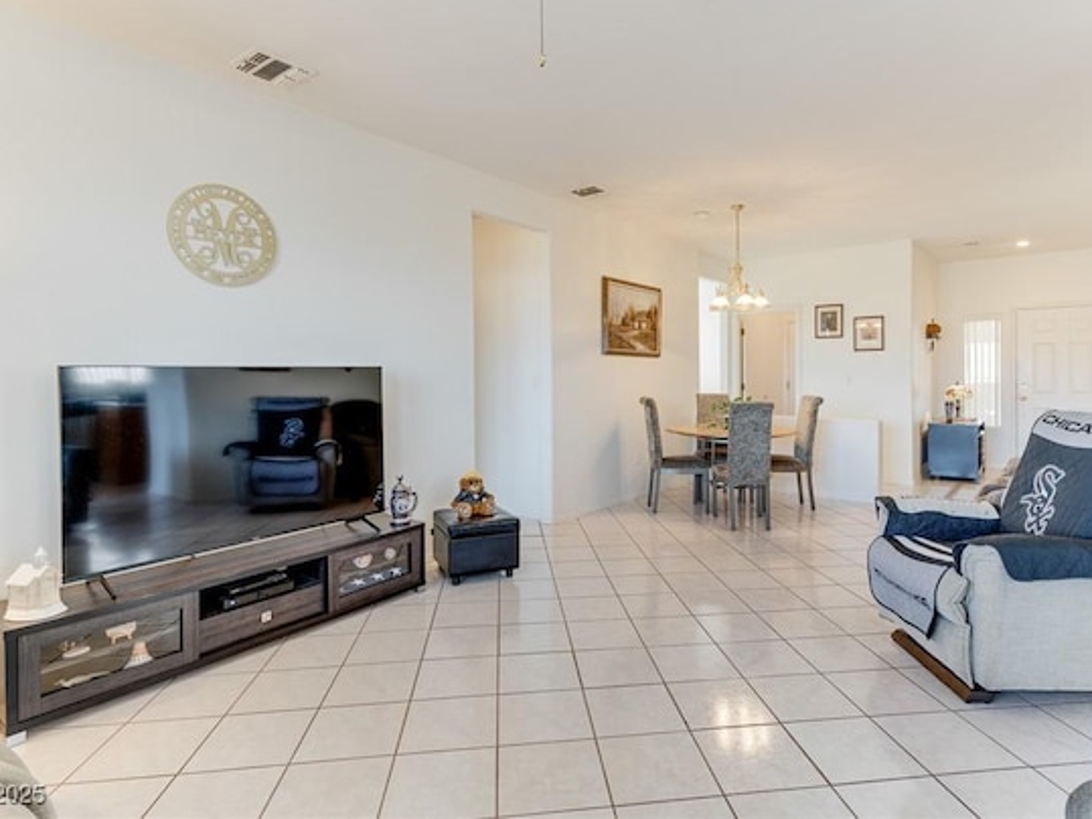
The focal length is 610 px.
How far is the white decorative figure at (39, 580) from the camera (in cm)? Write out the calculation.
Edges: (39, 547), (38, 621)
Real size ≈ 25.0 cm
Size in the image = sqrt((39 - 38)^2 + (621 - 547)^2) = 74 px
Depth = focal length * real size / size in the image = 610 * 25.0 / 74 = 206.1 cm
